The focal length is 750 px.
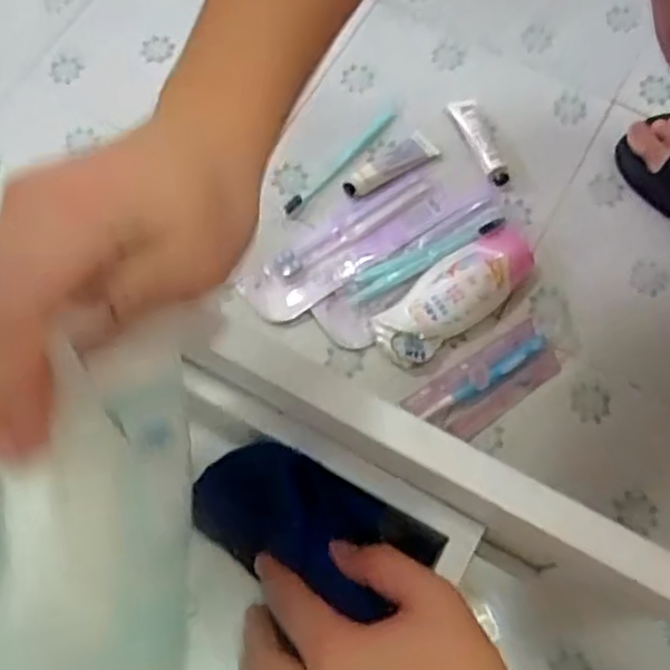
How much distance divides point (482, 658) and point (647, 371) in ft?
1.495

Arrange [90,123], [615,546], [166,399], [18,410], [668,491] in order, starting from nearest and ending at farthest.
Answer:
[18,410] → [166,399] → [615,546] → [668,491] → [90,123]

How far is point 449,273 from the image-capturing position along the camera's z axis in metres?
0.704

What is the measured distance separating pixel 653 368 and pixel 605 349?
0.048 m

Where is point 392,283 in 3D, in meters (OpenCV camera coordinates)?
(0.055, -0.049, 0.707)

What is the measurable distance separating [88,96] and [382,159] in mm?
340

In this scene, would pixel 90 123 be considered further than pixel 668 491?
Yes

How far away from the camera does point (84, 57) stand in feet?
2.760

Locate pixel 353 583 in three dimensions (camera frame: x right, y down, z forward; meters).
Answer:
(0.009, 0.120, 0.360)

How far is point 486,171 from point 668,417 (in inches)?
11.85

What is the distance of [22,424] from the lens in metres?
0.220

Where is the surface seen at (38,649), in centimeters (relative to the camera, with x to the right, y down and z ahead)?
(-9.1, 9.6, 23.0)

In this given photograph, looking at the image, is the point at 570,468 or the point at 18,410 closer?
the point at 18,410

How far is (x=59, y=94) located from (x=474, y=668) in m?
0.743

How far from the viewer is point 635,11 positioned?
0.835m

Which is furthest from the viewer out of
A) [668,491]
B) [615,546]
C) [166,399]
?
[668,491]

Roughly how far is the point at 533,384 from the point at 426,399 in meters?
0.110

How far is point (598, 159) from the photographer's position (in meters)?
0.774

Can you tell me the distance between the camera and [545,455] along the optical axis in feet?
2.249

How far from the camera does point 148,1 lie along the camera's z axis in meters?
0.847

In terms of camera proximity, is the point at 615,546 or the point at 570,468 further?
the point at 570,468

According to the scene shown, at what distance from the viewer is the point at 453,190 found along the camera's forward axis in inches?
30.26

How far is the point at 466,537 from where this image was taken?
0.367 m
